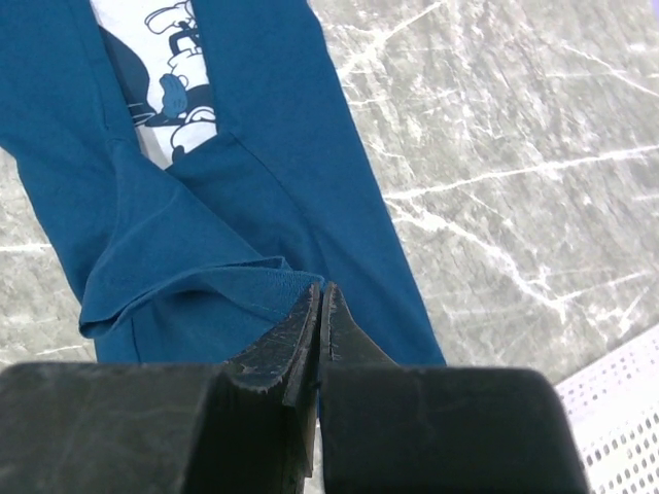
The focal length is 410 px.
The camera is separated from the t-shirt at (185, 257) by 0.257 meters.
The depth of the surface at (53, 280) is 0.288 meters.
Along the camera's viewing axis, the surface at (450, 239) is 0.336 meters out.
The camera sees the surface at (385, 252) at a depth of 0.314 meters.
